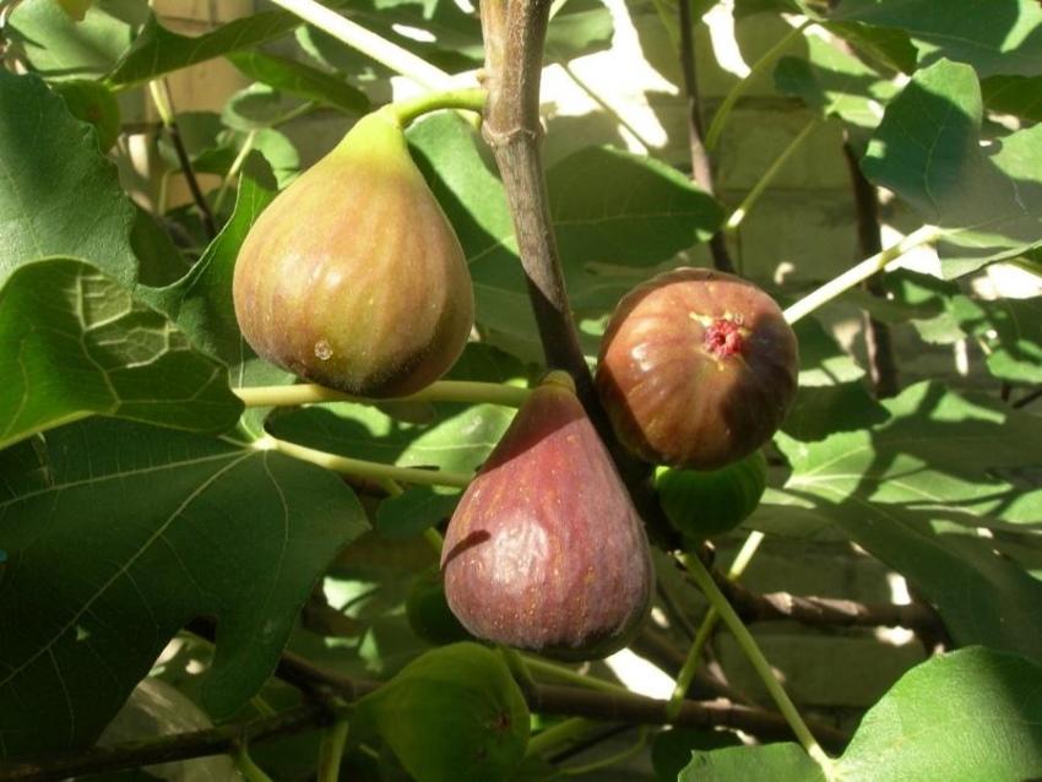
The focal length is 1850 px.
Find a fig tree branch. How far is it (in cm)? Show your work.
Position in the image: (873, 284)
Opposite edges: (848, 140), (885, 397)
Apparent span = sqrt((885 - 848)^2 + (397 - 140)^2) = 260 px
Actual span: about 9.7 cm
Distance from the camera = focal length * actual span / apparent span = 1850 * 9.7 / 260 = 69.0 cm
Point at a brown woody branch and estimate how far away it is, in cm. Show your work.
Position in the image: (826, 611)
Opposite edges: (721, 591), (942, 623)
Apparent span = sqrt((942 - 721)^2 + (623 - 591)^2) = 223 px
Actual span: about 7.0 cm
Distance from the camera = focal length * actual span / apparent span = 1850 * 7.0 / 223 = 58.1 cm
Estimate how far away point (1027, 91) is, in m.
0.53
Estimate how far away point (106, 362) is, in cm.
36.3
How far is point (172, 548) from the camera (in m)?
0.43
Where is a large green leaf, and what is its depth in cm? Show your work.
Position in the image: (584, 216)
Opposite edges: (446, 211), (704, 238)
Apparent span = sqrt((704 - 446)^2 + (238 - 211)^2) = 259 px
Actual span: about 7.2 cm
Distance from the camera = focal length * actual span / apparent span = 1850 * 7.2 / 259 = 51.4 cm
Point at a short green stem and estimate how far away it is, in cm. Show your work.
Position in the image: (425, 395)
Opposite edges: (237, 395), (528, 392)
Apparent span = sqrt((528 - 237)^2 + (395 - 392)^2) = 291 px
Actual span: about 6.5 cm
Distance from the camera = focal length * actual span / apparent span = 1850 * 6.5 / 291 = 41.3 cm
